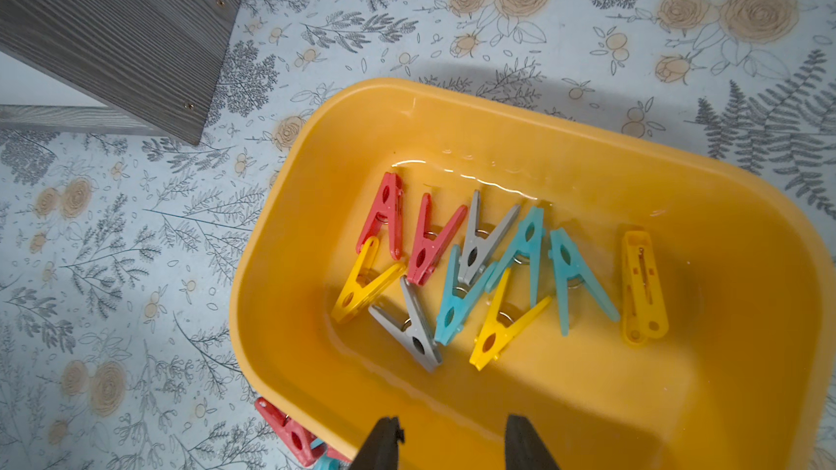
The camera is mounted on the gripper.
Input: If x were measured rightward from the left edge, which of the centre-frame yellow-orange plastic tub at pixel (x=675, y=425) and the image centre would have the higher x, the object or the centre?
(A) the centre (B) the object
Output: B
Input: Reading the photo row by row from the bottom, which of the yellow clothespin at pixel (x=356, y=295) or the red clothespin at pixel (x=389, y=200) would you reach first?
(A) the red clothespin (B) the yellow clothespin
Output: B
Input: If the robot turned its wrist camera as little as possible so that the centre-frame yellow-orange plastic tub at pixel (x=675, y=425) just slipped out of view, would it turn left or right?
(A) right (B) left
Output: B
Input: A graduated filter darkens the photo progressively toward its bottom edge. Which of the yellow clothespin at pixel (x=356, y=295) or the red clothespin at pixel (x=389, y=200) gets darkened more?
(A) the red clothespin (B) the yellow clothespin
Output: B
